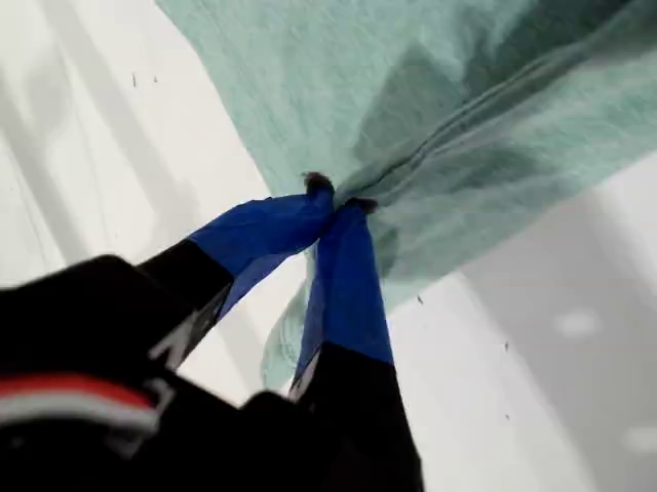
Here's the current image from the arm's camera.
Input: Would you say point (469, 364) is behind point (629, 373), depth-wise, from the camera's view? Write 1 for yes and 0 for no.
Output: 1
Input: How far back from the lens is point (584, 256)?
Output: Roughly 18.5 centimetres
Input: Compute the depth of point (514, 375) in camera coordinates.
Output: Roughly 21.5 centimetres
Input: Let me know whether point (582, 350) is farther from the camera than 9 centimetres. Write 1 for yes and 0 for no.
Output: 1
